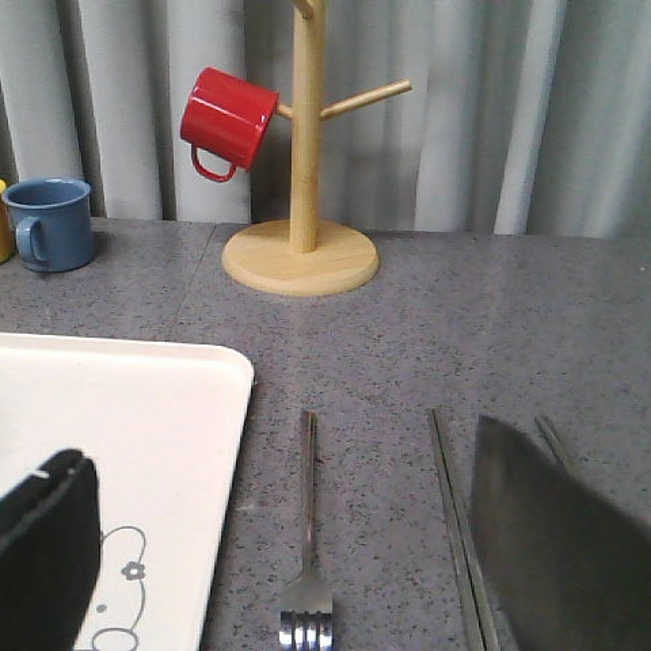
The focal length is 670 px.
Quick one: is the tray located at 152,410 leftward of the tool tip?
Yes.
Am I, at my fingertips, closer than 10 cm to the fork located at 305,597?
No.
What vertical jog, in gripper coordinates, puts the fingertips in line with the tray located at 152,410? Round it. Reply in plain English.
In the end effector's frame, the vertical correction needed to align with the tray located at 152,410 is 14 cm down.
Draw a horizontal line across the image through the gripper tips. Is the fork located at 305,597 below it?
Yes.
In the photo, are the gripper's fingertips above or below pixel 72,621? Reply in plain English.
The gripper's fingertips appear above pixel 72,621 in the photo.
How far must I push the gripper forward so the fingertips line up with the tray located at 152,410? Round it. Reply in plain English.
Ignoring sideways offset, the tray located at 152,410 is ahead of the fingertips along the gripper's pointing direction by 29 cm.
